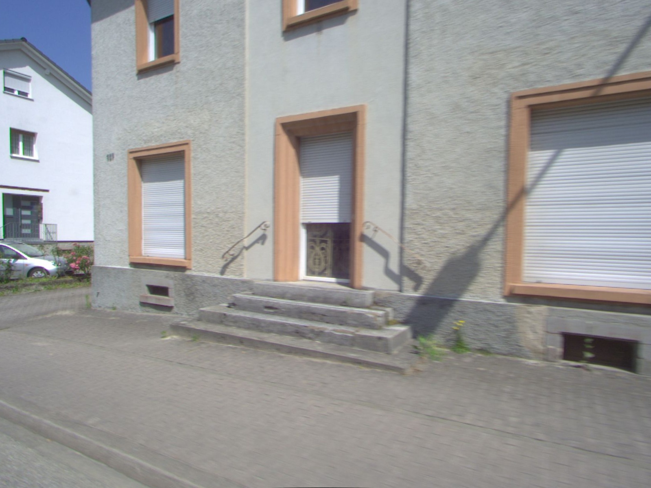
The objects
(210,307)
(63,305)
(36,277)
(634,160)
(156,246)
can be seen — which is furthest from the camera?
(36,277)

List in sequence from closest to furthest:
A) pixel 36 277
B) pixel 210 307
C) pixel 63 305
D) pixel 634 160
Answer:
pixel 634 160, pixel 210 307, pixel 63 305, pixel 36 277

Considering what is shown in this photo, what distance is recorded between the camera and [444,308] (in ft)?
16.2

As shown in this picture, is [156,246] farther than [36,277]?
No

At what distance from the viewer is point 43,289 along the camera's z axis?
1163 centimetres

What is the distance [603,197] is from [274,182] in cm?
433

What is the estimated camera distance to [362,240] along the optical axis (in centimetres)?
558

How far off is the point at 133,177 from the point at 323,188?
4.28m

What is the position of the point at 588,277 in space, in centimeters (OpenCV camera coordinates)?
(291, 36, 445)

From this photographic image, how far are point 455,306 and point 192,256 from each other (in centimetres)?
468

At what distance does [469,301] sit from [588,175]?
1.86 meters

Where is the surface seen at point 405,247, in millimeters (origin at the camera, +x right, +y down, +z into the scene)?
(1035, 51, 5202)

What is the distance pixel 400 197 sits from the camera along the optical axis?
5.36 meters

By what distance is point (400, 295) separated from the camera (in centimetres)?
523

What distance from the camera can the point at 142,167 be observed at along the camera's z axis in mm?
8177

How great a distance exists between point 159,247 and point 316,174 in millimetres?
3812

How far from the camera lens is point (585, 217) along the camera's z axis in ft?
14.6

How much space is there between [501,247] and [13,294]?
12.4m

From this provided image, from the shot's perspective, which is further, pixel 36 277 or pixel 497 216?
pixel 36 277

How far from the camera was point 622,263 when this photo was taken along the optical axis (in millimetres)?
4296

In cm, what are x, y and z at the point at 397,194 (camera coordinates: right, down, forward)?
(96, -64, 537)

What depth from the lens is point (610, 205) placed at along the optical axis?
171 inches

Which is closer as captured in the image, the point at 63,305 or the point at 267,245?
the point at 267,245
